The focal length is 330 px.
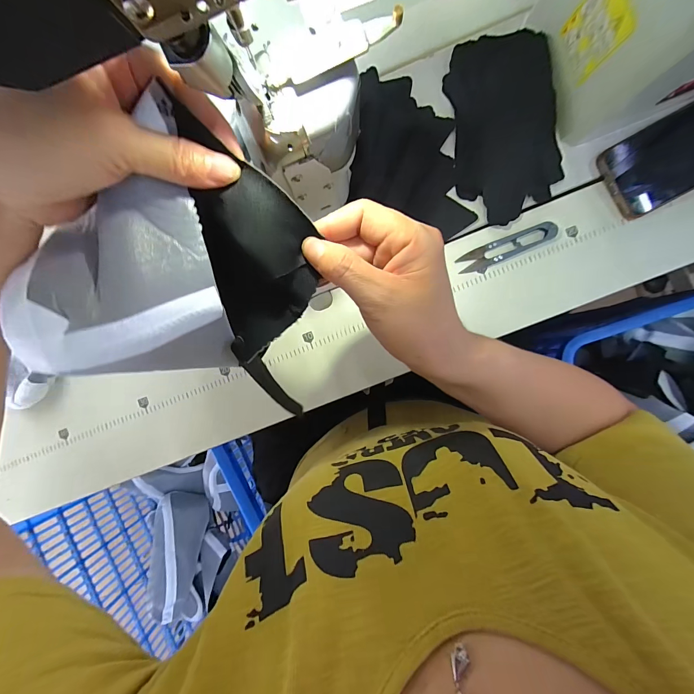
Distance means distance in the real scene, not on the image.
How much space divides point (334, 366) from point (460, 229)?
7.76 inches

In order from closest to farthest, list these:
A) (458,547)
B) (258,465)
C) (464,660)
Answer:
(464,660), (458,547), (258,465)

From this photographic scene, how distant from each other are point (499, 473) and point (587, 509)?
45 mm

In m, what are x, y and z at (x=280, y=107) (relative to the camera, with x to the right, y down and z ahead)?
(-0.035, -0.128, 0.178)

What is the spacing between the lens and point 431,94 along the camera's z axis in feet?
1.10

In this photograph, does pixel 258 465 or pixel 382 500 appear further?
pixel 258 465

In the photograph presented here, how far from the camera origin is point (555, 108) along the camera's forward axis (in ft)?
1.07

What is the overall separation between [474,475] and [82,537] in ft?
2.88

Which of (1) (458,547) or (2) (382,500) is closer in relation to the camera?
(1) (458,547)

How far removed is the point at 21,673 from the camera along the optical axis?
15.2 cm

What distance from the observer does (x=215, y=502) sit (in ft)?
2.82

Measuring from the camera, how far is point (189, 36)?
0.12 m

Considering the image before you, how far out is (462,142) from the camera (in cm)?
33.6

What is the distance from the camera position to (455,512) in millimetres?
199

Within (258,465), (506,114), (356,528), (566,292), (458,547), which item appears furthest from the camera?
(258,465)

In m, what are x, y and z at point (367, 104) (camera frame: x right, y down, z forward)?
(0.019, -0.225, 0.308)

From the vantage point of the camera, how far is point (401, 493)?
21.8cm

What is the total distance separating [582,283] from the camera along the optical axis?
36.1cm

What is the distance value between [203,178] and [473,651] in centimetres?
25.9

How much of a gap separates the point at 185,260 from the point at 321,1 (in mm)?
141

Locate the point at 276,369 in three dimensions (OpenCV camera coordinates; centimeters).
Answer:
(-7.6, 2.5, 36.1)

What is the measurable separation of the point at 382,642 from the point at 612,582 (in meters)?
0.11

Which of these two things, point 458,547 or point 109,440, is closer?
point 458,547
